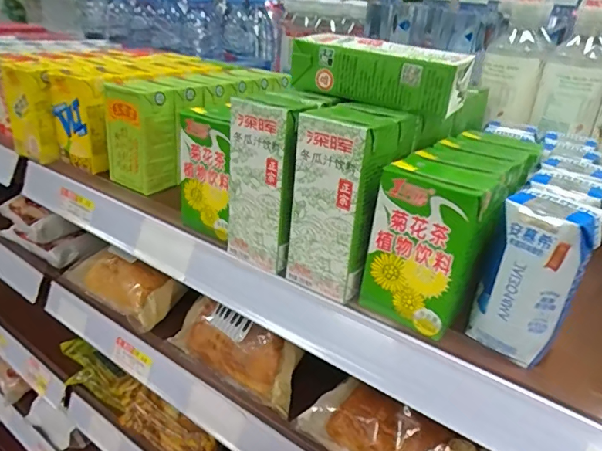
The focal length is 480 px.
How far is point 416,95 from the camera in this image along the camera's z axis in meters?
0.344

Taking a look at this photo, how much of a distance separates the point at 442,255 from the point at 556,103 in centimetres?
29.2

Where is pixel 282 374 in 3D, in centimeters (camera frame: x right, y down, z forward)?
(-1.8, 14.5, 46.6)

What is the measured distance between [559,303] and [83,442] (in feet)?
2.949

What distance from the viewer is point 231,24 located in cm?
77.6

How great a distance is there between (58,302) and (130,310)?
0.477 feet

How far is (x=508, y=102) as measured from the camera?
1.686ft

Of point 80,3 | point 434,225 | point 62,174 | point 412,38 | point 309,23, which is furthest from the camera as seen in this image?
point 80,3

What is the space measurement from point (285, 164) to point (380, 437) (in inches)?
9.41

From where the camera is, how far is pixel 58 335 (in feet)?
2.369

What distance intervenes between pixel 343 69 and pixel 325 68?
0.050 ft

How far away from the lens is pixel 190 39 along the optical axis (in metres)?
0.770

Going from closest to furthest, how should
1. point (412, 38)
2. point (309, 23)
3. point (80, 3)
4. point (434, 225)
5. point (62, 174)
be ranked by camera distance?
1. point (434, 225)
2. point (62, 174)
3. point (412, 38)
4. point (309, 23)
5. point (80, 3)

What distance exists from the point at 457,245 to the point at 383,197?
2.18 inches

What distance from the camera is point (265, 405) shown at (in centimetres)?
46.7

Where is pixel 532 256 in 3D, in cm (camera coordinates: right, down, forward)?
(13.7, 1.8, 28.3)

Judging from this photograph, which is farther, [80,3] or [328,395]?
[80,3]

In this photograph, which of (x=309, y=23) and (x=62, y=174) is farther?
(x=309, y=23)

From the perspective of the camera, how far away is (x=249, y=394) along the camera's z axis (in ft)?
1.587

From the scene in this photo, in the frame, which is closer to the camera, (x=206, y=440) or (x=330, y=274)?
(x=330, y=274)

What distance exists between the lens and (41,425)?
91.5 cm

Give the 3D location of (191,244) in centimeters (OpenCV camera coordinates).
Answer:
(-9.8, 1.7, 42.8)

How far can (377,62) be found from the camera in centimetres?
34.8
